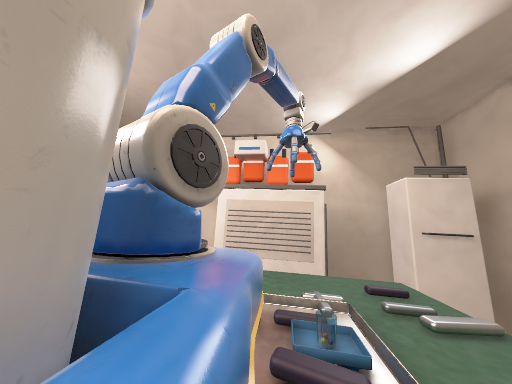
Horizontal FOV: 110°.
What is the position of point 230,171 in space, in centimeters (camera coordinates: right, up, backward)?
(-38.4, 30.9, -270.7)

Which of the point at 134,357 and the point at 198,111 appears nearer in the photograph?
the point at 134,357

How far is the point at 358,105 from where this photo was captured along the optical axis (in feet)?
8.317

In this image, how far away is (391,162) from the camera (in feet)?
9.865

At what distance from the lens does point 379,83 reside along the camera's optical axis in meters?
2.141

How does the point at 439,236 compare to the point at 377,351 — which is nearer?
the point at 377,351

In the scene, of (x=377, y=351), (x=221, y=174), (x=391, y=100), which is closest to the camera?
(x=221, y=174)

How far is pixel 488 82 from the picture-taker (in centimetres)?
204.7

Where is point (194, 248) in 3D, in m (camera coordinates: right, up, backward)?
(-0.059, -0.054, -0.173)

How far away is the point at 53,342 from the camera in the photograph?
0.214 feet

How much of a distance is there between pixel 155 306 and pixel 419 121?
3958 millimetres

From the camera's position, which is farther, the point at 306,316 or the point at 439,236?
the point at 439,236

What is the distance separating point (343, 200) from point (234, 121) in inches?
89.94

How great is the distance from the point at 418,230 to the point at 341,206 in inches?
46.22

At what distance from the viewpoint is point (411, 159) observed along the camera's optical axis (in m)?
2.967

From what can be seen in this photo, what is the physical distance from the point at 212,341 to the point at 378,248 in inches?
135.36

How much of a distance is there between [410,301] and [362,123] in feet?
8.955

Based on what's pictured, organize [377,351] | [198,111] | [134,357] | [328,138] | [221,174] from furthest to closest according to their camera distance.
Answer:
[328,138], [377,351], [221,174], [198,111], [134,357]

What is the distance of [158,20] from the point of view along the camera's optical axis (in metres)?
1.592

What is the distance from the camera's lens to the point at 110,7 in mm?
82

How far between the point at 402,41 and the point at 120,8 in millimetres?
2485

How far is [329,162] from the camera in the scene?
316.7cm

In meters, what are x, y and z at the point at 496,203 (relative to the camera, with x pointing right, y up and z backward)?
(2.824, -0.135, -2.109)
